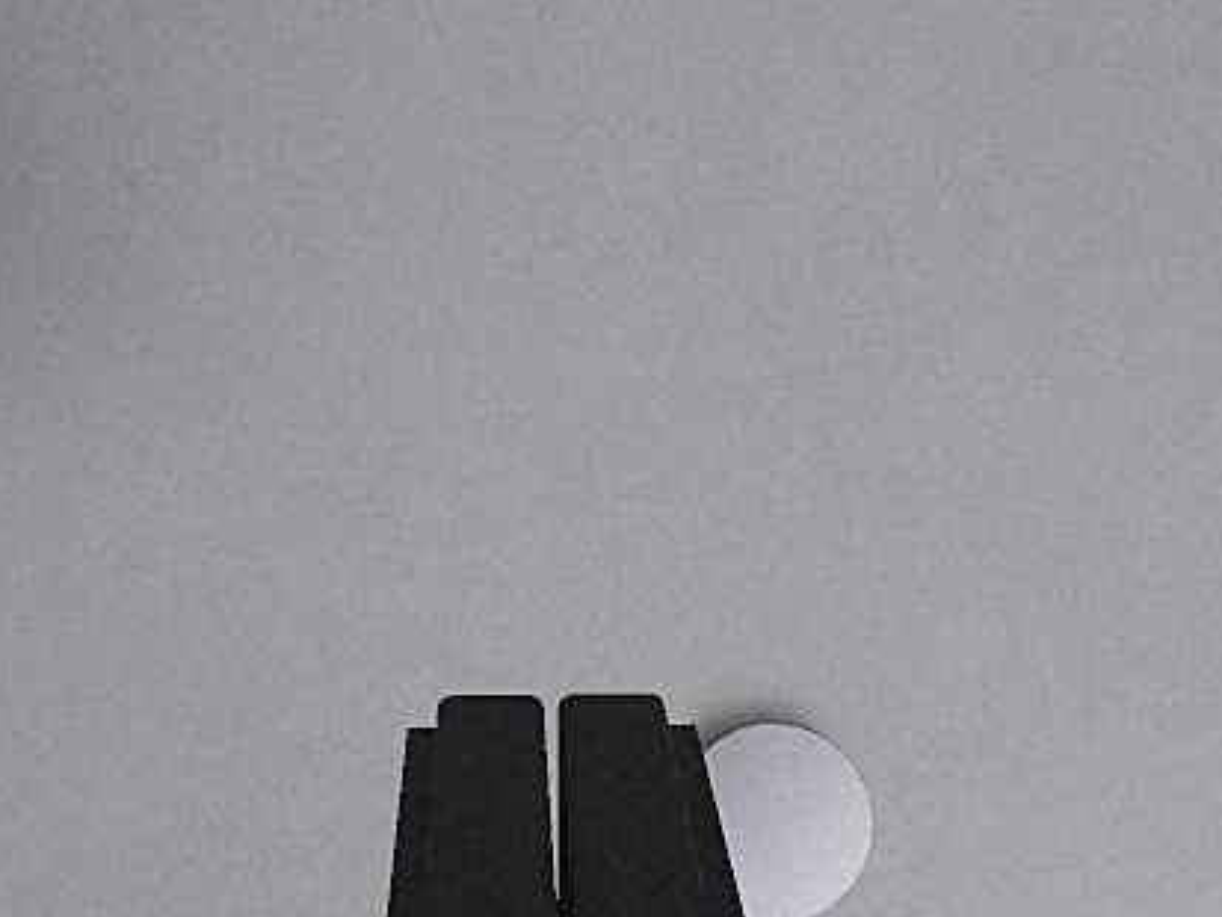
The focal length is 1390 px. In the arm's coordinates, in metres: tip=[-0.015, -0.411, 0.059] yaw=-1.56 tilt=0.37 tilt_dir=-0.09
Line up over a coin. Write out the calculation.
Coin: at (788, 817)
Going straight down, the gripper lands at: (505, 668)
Offset right in the image ≈ 0.031 m
Offset up in the image ≈ -0.016 m
Image right, in the arm's axes = (cos(yaw), sin(yaw)) = (cos(-1.56), sin(-1.56)) = (0.011, -1.000)
Image up, in the arm's axes = (-sin(yaw), cos(yaw)) = (1.000, 0.011)
Move = offset right × image right + offset up × image up = 0.031 × (0.011, -1.000) + (-0.016) × (1.000, 0.011) = (-0.016, -0.031) m
Goal = tip + move = (-0.015, -0.411) + (-0.016, -0.031) = (-0.031, -0.442) m
Distance to move = √((-0.016)² + (-0.031)²) = 0.035 m
Lined up to begin with (within 0.02 m)? 0.035 ≥ 0.02, so no
